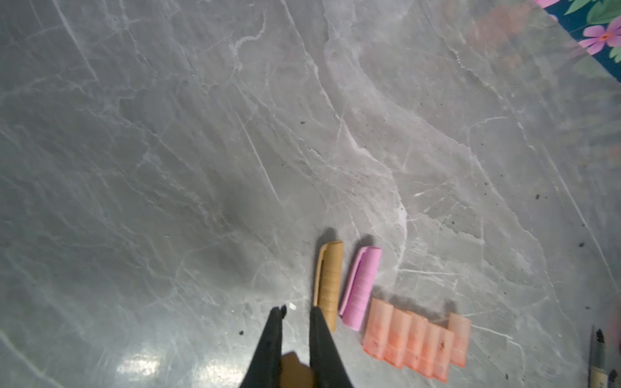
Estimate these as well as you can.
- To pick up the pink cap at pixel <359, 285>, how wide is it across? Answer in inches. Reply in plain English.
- To grasp the pink cap at pixel <359, 285>, the gripper must open about 0.7 in.
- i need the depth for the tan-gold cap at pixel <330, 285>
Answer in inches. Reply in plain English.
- The estimated depth of the tan-gold cap at pixel <330, 285> from the camera is 5.9 in.
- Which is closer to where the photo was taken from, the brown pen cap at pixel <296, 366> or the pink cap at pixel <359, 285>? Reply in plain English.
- Comparing the brown pen cap at pixel <296, 366> with the pink cap at pixel <359, 285>, the nearer to the camera is the brown pen cap.
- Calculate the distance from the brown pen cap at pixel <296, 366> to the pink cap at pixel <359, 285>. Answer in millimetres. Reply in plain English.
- The 3D distance between the brown pen cap at pixel <296, 366> and the pink cap at pixel <359, 285> comes to 97 mm.
